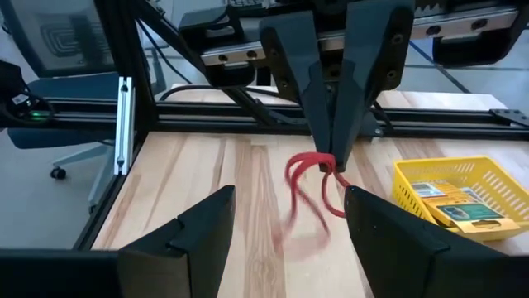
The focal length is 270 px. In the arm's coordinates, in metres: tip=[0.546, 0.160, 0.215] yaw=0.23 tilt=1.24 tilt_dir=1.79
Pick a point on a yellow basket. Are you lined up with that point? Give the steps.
Yellow basket: pixel (474, 172)
Spot straight below the gripper: below the image
Gap right in the image ≈ 0.308 m
Gap up in the image ≈ 0.213 m
Image right, in the arm's axes = (cos(yaw), sin(yaw)) = (cos(0.23), sin(0.23)) = (0.974, 0.228)
Image up, in the arm's axes = (-sin(yaw), cos(yaw)) = (-0.228, 0.974)
Move = gap right × image right + gap up × image up = 0.308 × (0.974, 0.228) + 0.213 × (-0.228, 0.974) = (0.251, 0.278) m
New position = tip + move = (0.546, 0.160) + (0.251, 0.278) = (0.797, 0.438) m
Length of the move = √(0.251² + 0.278²) = 0.375 m
Lined up (within 0.02 m)? 0.375 ≥ 0.02, so no
